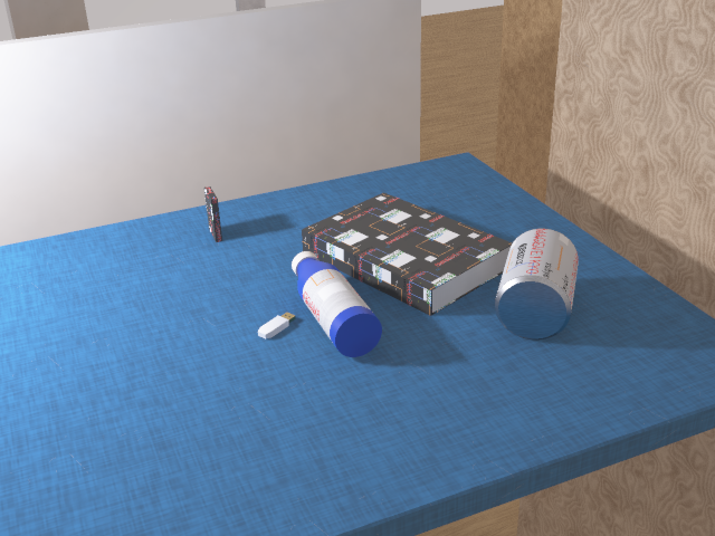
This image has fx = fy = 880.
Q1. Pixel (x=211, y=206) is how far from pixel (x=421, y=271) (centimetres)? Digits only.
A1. 28

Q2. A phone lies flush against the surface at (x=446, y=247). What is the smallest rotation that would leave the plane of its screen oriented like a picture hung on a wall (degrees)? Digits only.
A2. 90

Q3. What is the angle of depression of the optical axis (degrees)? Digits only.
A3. 30

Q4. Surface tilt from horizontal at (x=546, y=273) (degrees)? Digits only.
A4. 15

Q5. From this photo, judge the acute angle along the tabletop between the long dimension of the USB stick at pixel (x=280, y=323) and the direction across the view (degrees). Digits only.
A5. 52

